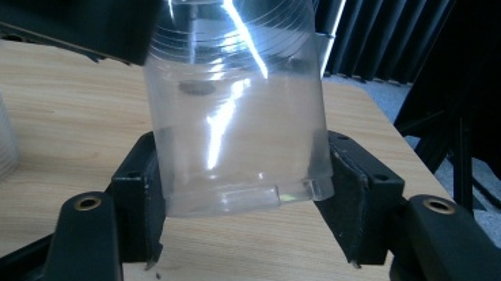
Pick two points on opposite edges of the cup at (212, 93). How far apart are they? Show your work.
Physical size: about 4.8 cm
Edge pixels: (150, 100), (321, 81)
Size in pixels = sqrt((321 - 150)^2 + (100 - 81)^2) = 172 px
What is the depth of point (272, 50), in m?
0.075
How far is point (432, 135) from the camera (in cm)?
116.5
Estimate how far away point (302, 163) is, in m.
0.078
